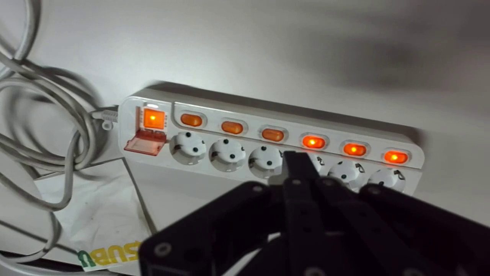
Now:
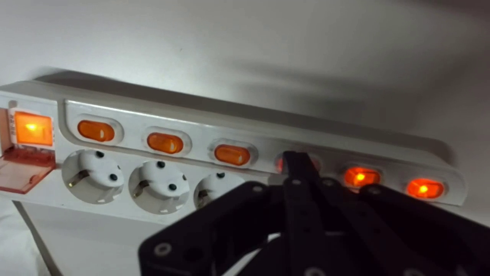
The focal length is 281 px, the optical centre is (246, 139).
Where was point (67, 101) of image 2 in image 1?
[175, 102]
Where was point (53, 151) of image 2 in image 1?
[163, 132]
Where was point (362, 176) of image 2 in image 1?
[354, 149]
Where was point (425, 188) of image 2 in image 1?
[395, 157]
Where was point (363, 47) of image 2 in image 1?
[358, 66]
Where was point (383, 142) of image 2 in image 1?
[373, 127]
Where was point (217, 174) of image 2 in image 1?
[261, 148]
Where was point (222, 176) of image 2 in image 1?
[264, 149]
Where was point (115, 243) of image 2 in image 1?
[188, 196]
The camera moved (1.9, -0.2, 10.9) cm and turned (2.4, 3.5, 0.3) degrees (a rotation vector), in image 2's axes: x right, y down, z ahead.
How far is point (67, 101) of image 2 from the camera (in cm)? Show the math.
In image 1: (175, 102)
Lens distortion: small
With the camera's turn undone = (175, 102) rotated by (-2.4, -3.5, -0.3) degrees = (157, 114)
Disparity in x = 157 - 67 = 90 px
Pixels from centre = 157 - 246 = -89 px
Depth = (focal length · move right - pixels from centre · move ahead) / disparity = (281 · 1.9 - (-89) · 10.9) / 90 = (533.9 - (-970.1)) / 90 = 1504 / 90 = 16.7 cm
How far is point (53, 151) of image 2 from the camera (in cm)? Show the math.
In image 1: (163, 132)
Lens distortion: small
With the camera's turn undone = (163, 132) rotated by (-2.4, -3.5, -0.3) degrees = (144, 144)
Disparity in x = 144 - 53 = 91 px
Pixels from centre = 144 - 246 = -102 px
Depth = (focal length · move right - pixels from centre · move ahead) / disparity = (281 · 1.9 - (-102) · 10.9) / 91 = (533.9 - (-1111.8)) / 91 = 1645.7 / 91 = 18.1 cm
